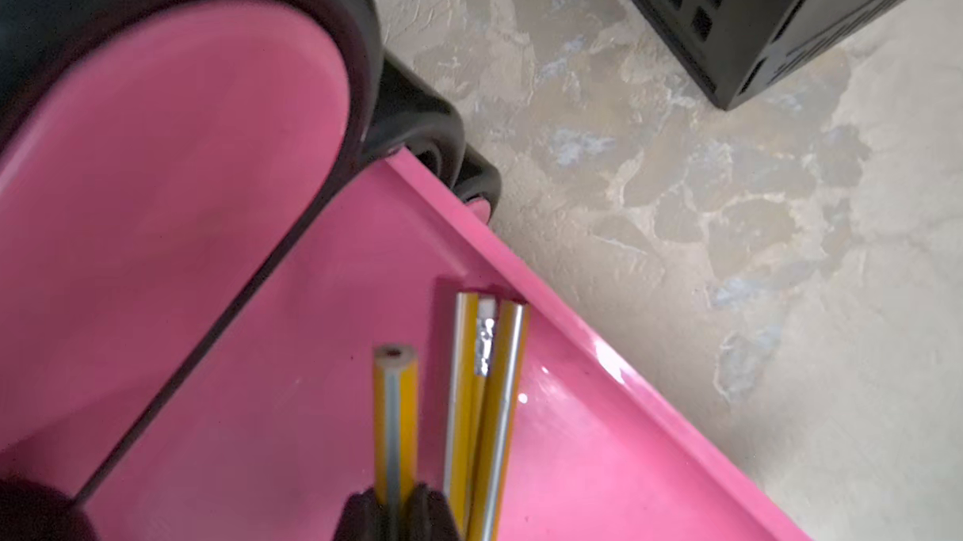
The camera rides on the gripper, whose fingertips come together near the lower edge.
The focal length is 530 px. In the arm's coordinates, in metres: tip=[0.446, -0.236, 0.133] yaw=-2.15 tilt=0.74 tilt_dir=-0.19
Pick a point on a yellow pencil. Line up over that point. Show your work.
Yellow pencil: at (392, 415)
Where the gripper would land: (404, 520)
Gap right in the picture: about 0.006 m (as if seen from straight overhead; perspective puts the point's pixel left of the landing spot)
Gap up in the picture: about 0.020 m
Picture right, in the arm's axes = (cos(yaw), sin(yaw)) = (cos(-2.15), sin(-2.15)) = (-0.547, -0.837)
Picture up, in the arm's axes = (-sin(yaw), cos(yaw)) = (0.837, -0.547)
Move = gap right * picture right + gap up * picture up = 0.006 * (-0.547, -0.837) + 0.020 * (0.837, -0.547) = (0.013, -0.016) m
New position = tip + move = (0.446, -0.236) + (0.013, -0.016) = (0.459, -0.252) m
Length of the move = sqrt(0.013^2 + (-0.016)^2) = 0.021 m
Lined up before the move (within 0.02 m)? 0.021 >= 0.02, so no
